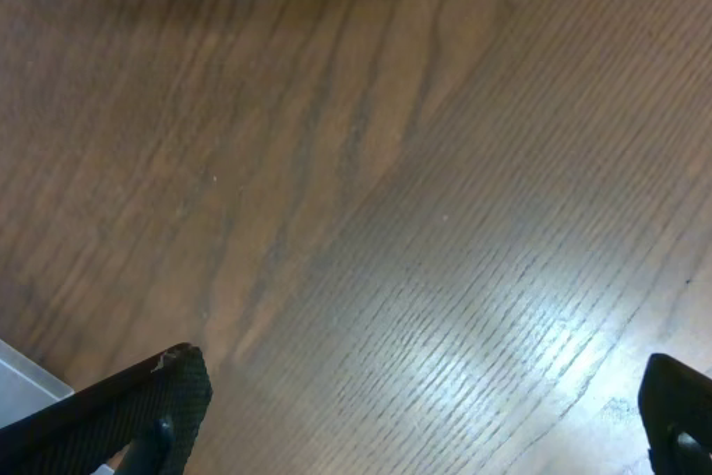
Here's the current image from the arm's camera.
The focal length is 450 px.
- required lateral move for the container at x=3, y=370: left
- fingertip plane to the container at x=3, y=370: 3.9 inches
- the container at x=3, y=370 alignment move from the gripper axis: left 8.2 inches / down 3.5 inches
